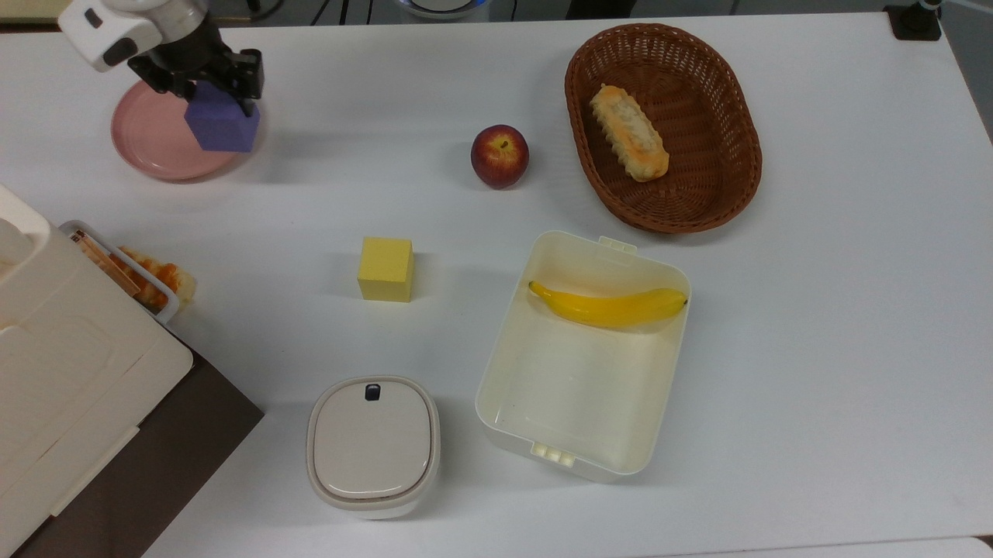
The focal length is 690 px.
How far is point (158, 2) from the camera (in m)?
0.61
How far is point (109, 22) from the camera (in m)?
0.62
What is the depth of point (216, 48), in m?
0.71
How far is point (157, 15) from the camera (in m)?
0.62
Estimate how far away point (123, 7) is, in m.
0.60
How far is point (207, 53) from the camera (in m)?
0.70
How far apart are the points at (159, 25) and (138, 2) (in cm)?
3.2
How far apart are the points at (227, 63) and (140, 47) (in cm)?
10.5
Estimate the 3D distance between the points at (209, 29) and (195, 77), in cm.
8.3
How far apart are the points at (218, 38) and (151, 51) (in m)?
0.07
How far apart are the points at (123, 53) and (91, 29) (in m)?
0.03
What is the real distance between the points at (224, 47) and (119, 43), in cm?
12.3
